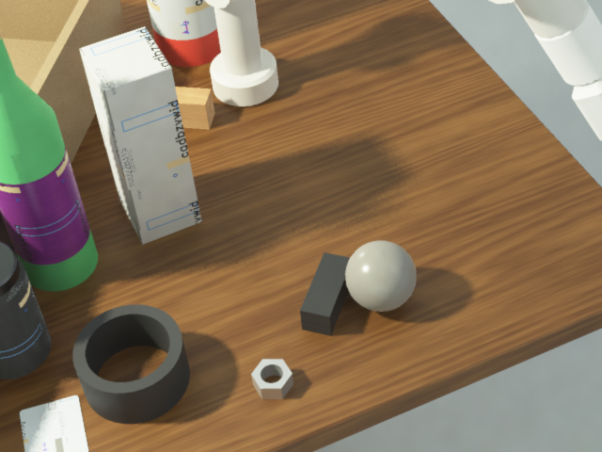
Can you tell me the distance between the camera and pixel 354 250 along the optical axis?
1137 mm

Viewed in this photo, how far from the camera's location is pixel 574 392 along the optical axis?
1966 millimetres

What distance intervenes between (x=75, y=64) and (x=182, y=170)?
0.215 metres

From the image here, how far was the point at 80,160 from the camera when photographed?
4.123 ft

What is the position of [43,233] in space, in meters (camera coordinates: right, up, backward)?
(-0.242, -0.007, -1.067)

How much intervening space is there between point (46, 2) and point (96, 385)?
0.566 metres

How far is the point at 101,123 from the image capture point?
1.113 metres

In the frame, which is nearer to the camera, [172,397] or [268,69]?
[172,397]

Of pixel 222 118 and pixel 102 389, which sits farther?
pixel 222 118

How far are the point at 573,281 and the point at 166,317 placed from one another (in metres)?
0.390

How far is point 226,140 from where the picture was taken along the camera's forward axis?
1.262 metres

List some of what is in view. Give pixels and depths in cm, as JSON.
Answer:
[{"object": "block", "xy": [196, 107], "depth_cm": 125.6}]

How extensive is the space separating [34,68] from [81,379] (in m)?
0.511

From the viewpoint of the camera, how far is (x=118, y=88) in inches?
40.10

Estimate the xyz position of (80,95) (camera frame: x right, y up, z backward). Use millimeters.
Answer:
(-245, 145, -1261)

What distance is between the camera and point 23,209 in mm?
1043

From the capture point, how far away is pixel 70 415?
1.024 m

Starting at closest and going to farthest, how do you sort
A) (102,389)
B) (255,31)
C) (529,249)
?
1. (102,389)
2. (529,249)
3. (255,31)
